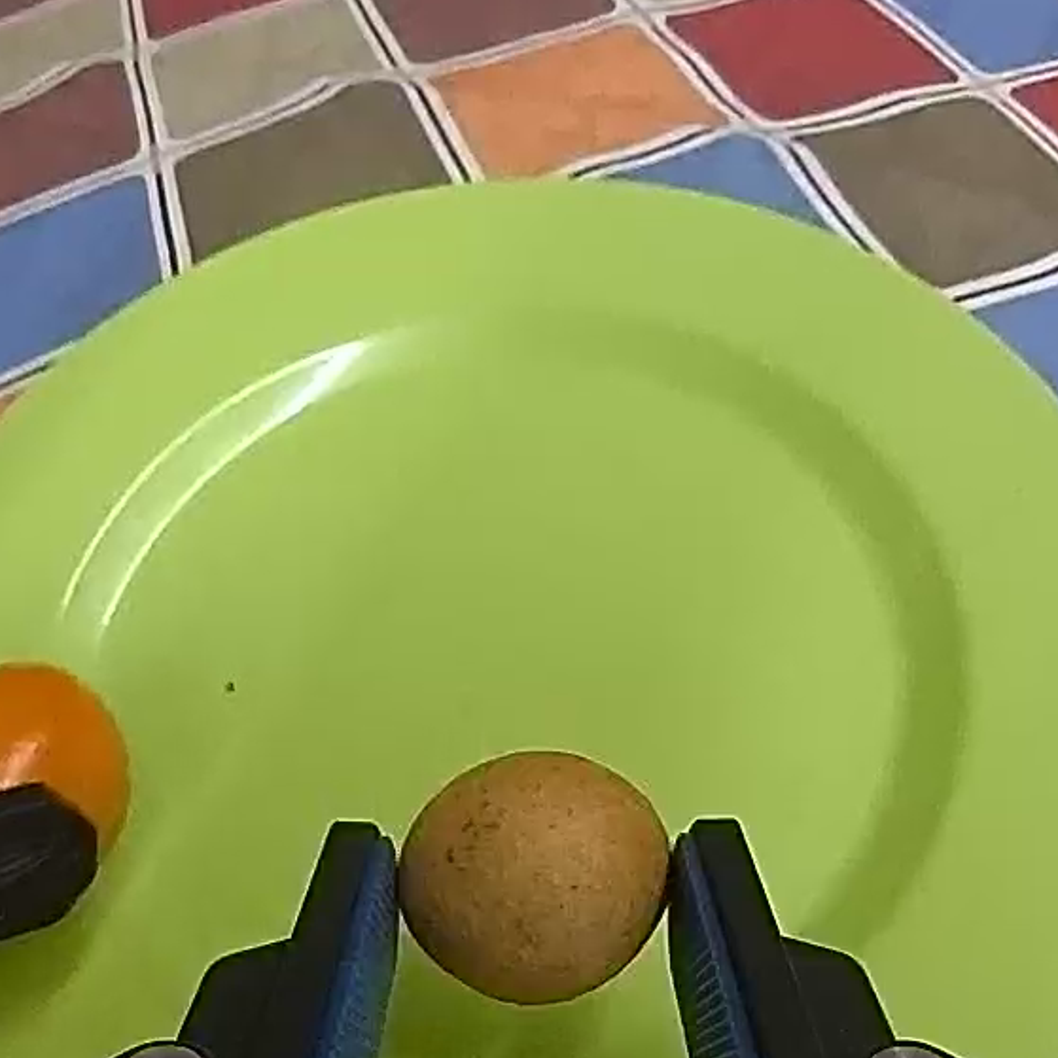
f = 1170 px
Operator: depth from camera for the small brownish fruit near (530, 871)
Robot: About 110 mm from the camera.
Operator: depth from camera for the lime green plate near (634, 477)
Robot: Roughly 212 mm.
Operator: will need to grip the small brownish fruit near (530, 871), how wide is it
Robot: I'd say 26 mm.
